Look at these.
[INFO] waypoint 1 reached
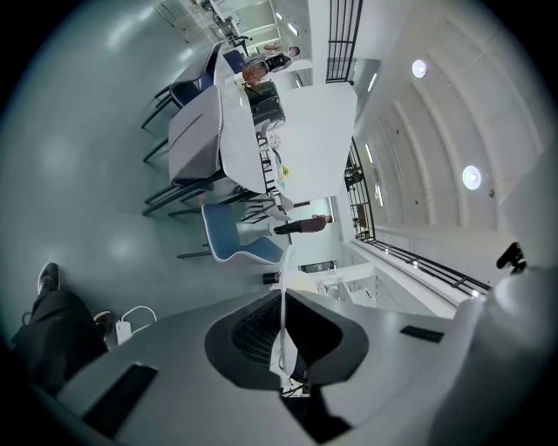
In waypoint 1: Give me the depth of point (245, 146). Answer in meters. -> 0.82
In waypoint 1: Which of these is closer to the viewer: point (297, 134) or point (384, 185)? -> point (297, 134)
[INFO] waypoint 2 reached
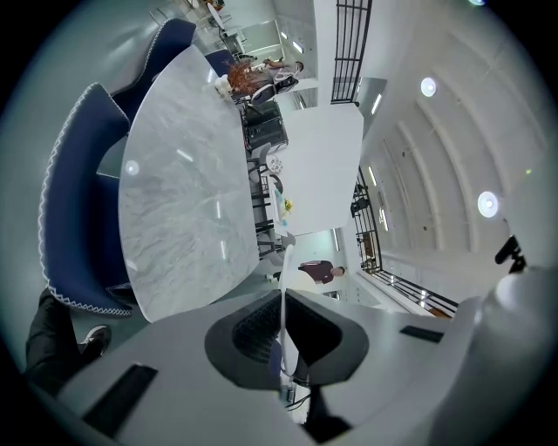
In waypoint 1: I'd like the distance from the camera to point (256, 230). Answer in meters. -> 2.84
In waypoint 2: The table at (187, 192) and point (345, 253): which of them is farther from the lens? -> point (345, 253)
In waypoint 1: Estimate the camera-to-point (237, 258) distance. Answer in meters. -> 0.76
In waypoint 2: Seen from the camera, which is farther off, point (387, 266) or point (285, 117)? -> point (387, 266)
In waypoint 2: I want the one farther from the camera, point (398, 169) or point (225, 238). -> point (398, 169)
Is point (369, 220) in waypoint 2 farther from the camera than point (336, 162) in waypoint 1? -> Yes
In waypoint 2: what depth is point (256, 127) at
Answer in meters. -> 2.89
